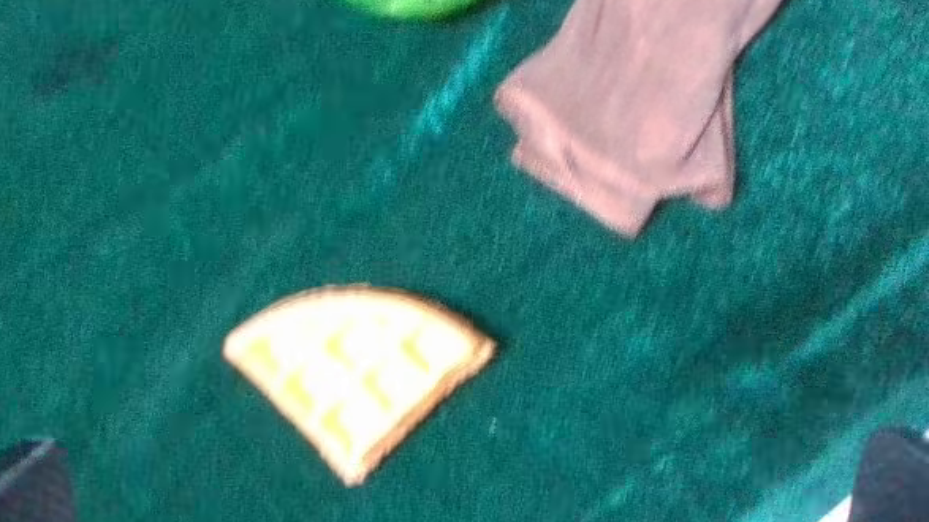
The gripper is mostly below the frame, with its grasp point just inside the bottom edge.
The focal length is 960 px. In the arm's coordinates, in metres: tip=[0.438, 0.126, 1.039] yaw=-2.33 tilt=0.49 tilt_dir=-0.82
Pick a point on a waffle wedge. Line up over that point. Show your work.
Waffle wedge: pixel (360, 372)
Where the gripper would land: (417, 394)
Error right in the picture ≈ -0.024 m
Error up in the picture ≈ 0.010 m
Picture right, in the arm's axes = (cos(yaw), sin(yaw)) = (cos(-2.33), sin(-2.33)) = (-0.688, -0.725)
Picture up, in the arm's axes = (-sin(yaw), cos(yaw)) = (0.725, -0.688)
Move = error right · picture right + error up · picture up = -0.024 · (-0.688, -0.725) + 0.010 · (0.725, -0.688) = (0.024, 0.011) m
Goal = tip + move = (0.438, 0.126) + (0.024, 0.011) = (0.462, 0.137) m
Length of the move = √(0.024² + 0.011²) = 0.026 m
Lined up to begin with (within 0.02 m)? 0.026 ≥ 0.02, so no
